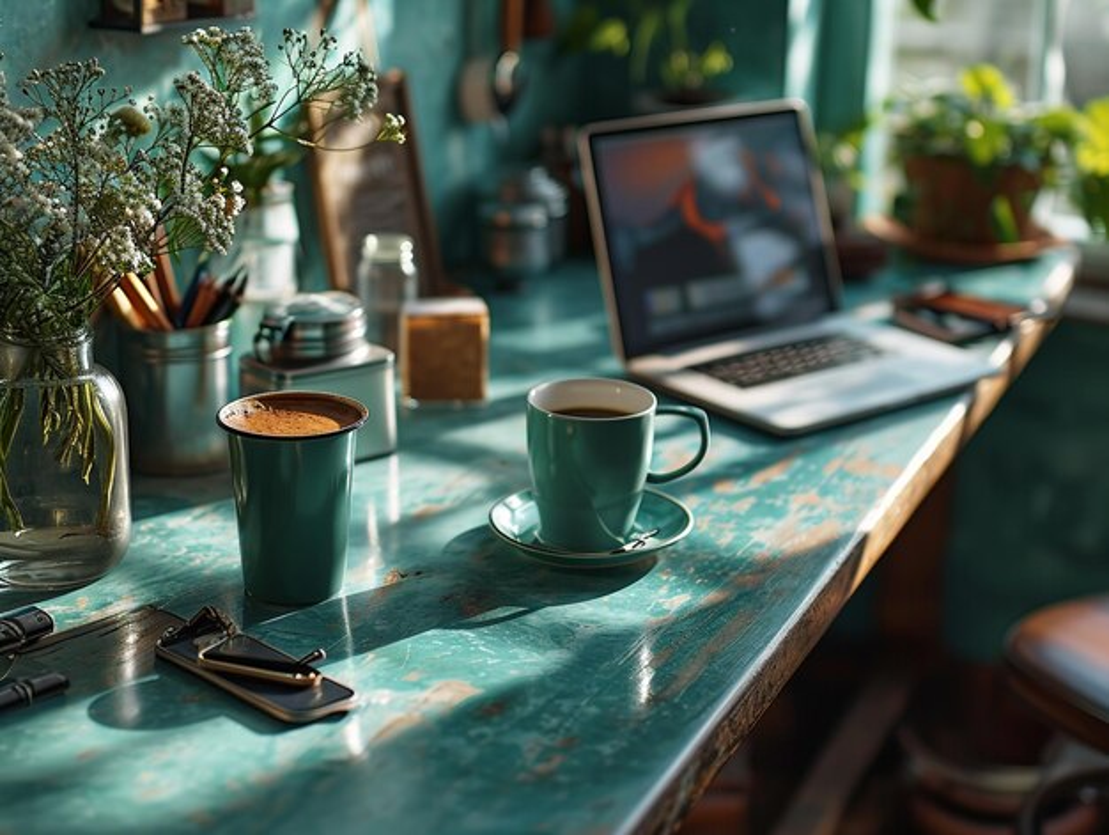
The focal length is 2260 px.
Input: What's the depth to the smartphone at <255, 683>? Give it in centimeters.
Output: 138
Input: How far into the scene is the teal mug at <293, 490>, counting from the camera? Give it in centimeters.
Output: 146
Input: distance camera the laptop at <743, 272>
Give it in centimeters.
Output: 203
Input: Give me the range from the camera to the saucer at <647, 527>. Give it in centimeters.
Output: 161
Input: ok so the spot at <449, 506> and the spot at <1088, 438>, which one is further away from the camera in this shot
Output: spot at <1088, 438>
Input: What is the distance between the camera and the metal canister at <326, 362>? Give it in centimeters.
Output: 169
